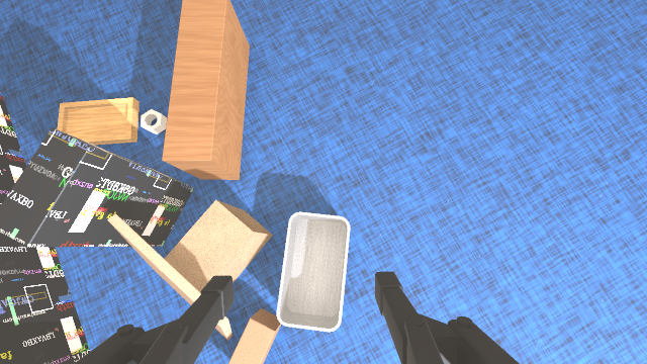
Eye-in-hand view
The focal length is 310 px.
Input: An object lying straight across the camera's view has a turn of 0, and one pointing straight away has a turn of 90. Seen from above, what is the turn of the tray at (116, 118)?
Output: ~4 degrees.
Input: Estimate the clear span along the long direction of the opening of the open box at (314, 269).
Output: ~13.3 centimetres.
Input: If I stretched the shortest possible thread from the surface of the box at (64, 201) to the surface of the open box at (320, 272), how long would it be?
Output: ~16.8 centimetres.
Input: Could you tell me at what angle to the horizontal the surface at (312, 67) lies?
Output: ~0 degrees.
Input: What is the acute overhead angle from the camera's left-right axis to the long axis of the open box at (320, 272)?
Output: ~84 degrees.
